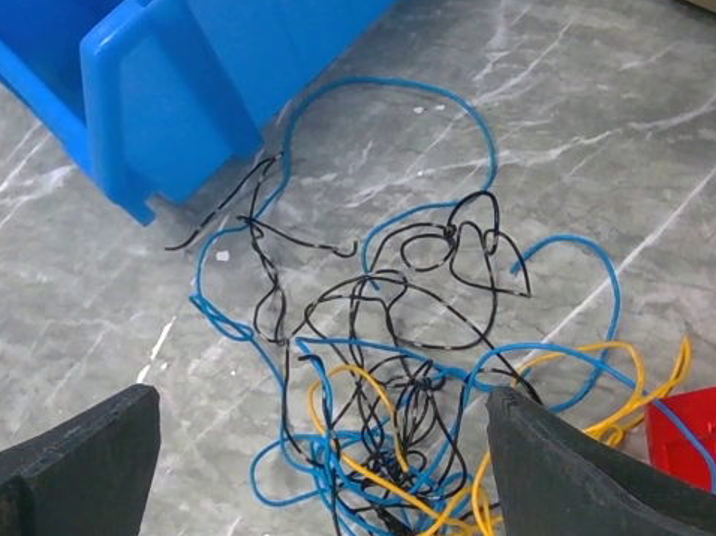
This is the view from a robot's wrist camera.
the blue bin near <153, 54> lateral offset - left by 6.8 cm
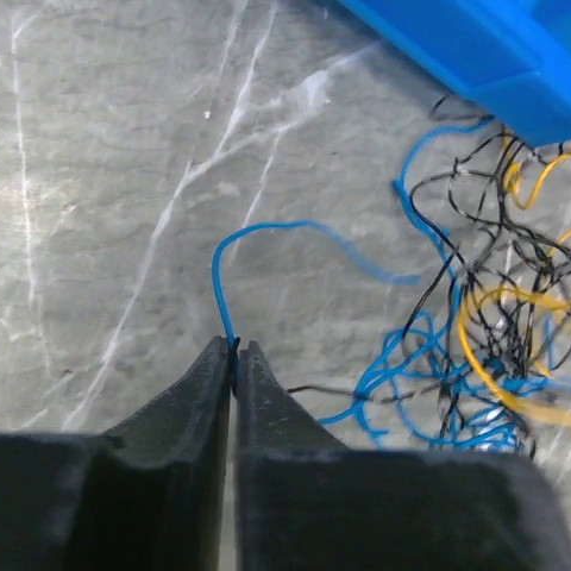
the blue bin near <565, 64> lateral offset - right by 11.2 cm
